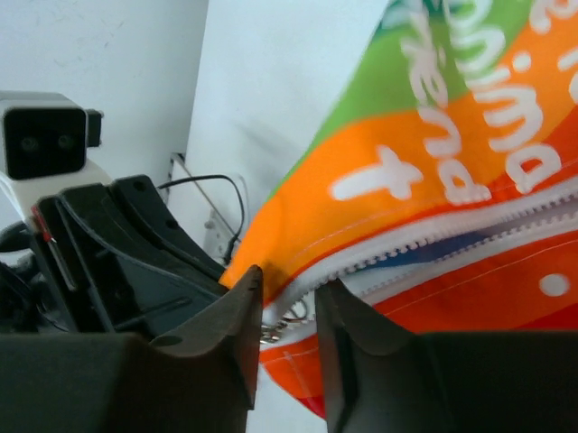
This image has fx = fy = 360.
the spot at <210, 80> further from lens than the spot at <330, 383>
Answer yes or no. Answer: yes
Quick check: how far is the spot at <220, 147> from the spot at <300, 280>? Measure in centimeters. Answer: Going straight from the spot at <220, 147> to the spot at <300, 280> covers 38 cm.
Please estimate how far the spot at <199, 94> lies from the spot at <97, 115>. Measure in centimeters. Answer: Taking depth into account, the spot at <199, 94> and the spot at <97, 115> are 37 cm apart.
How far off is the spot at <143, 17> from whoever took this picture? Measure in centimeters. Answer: The spot at <143, 17> lies at roughly 56 cm from the camera.
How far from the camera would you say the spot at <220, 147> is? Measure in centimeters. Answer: The camera sees the spot at <220, 147> at a depth of 48 cm.
